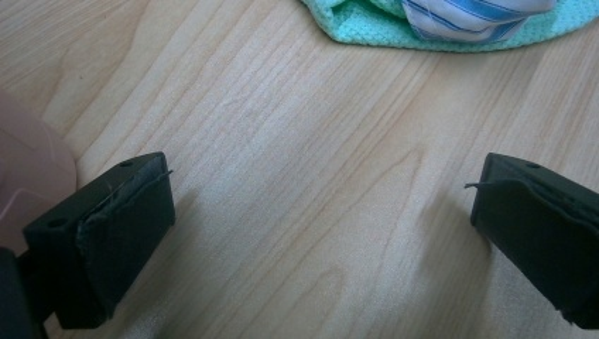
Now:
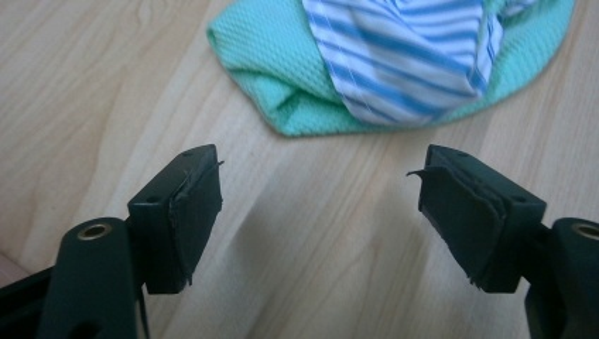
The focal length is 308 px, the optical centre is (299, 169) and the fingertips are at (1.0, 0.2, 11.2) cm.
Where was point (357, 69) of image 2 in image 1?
out of view
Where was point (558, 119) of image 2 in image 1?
out of view
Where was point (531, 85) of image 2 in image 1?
[586, 29]
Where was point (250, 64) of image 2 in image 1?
out of view
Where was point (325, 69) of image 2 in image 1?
out of view
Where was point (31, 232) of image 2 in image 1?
[55, 97]
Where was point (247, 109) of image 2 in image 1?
[299, 11]
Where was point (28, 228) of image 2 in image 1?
[52, 93]
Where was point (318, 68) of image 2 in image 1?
out of view
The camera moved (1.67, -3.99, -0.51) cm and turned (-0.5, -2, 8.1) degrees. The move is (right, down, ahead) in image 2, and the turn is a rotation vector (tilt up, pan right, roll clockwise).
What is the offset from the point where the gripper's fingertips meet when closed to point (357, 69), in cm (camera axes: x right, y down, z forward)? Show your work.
Match in image 1: out of view, so can't triangulate
Estimated depth ≈ 11.4 cm
Right of the camera = (x - centre x) × depth / focal length = (357 - 299) × 11.4 / 308 = 2.1 cm
Down from the camera = (y - centre y) × depth / focal length = (69 - 169) × 11.4 / 308 = -3.7 cm
Offset = (right, down, depth) - fingertips = (2.1, -3.7, 11.4) - (1.0, 0.2, 11.2) = (1.1, -3.9, 0.2) cm
Between the fingers? no
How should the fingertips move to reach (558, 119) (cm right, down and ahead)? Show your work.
Match in image 1: out of view, so can't triangulate
Estimated depth ≈ 12.1 cm
Right of the camera = (x - centre x) × depth / focal length = (558 - 299) × 12.1 / 308 = 10.2 cm
Down from the camera = (y - centre y) × depth / focal length = (119 - 169) × 12.1 / 308 = -2.0 cm
Offset = (right, down, depth) - fingertips = (10.2, -2.0, 12.1) - (1.0, 0.2, 11.2) = (9.2, -2.2, 0.9) cm
Between the fingers? no
